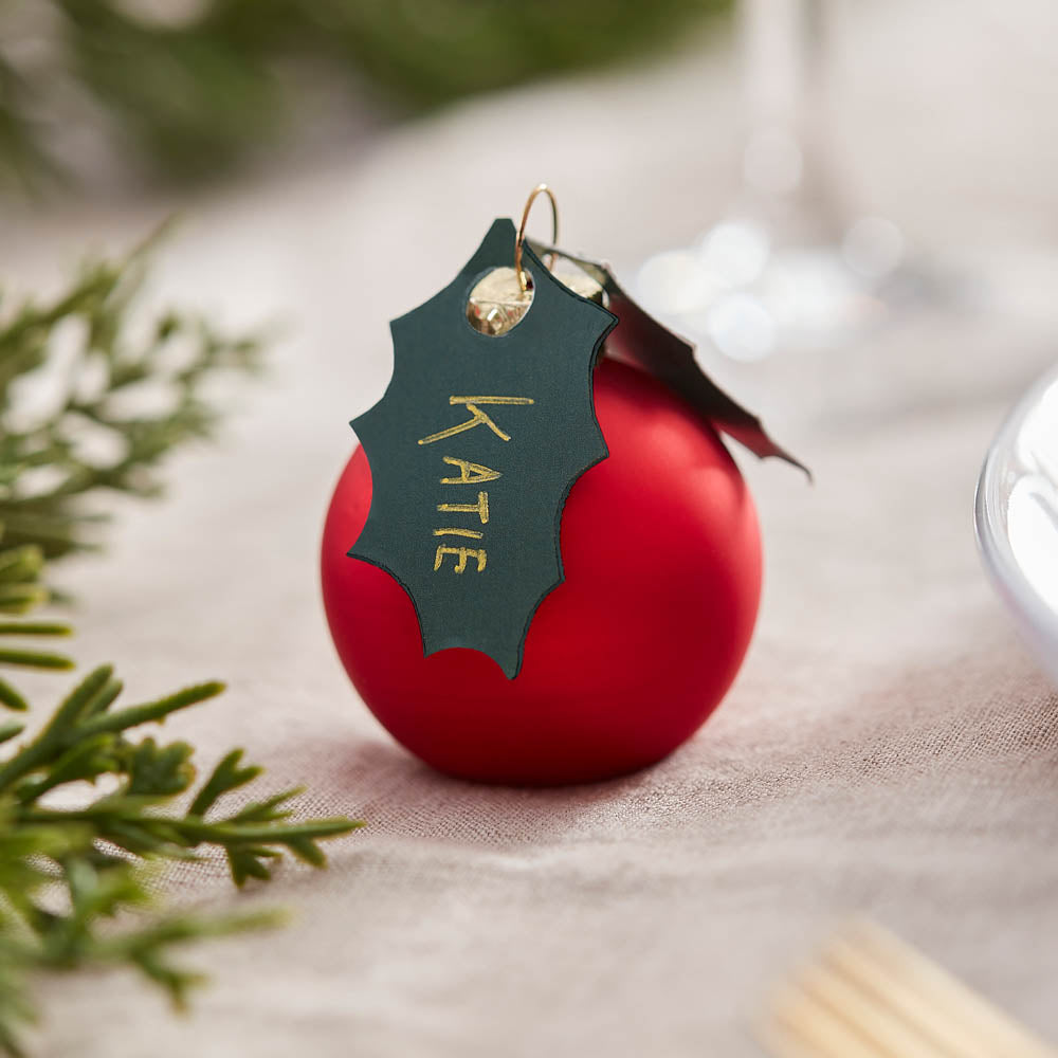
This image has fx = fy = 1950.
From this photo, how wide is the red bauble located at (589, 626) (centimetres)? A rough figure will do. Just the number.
6
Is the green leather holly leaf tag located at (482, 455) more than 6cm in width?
no
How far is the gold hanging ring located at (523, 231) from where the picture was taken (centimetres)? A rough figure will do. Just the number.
26
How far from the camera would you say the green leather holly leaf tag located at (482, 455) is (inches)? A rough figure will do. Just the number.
10
